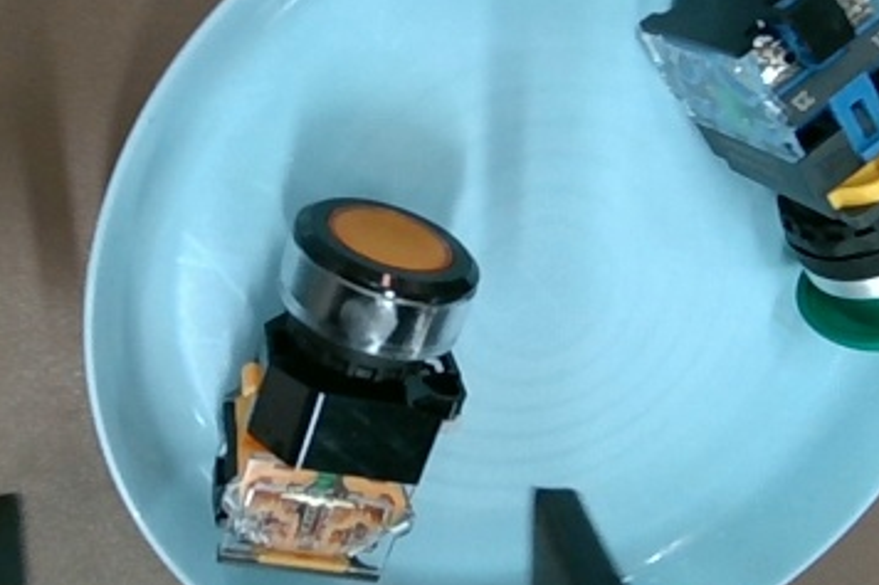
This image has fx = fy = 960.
Question: what in-plane offset gets the end effector aligned with the blue plate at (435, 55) in the wrist cam view
(in m)
Answer: 0.028 m right, then 0.080 m up

Question: Given the gripper's current pointing direction, how far ahead of the fingertips is the blue plate (m)?
Answer: 0.026 m

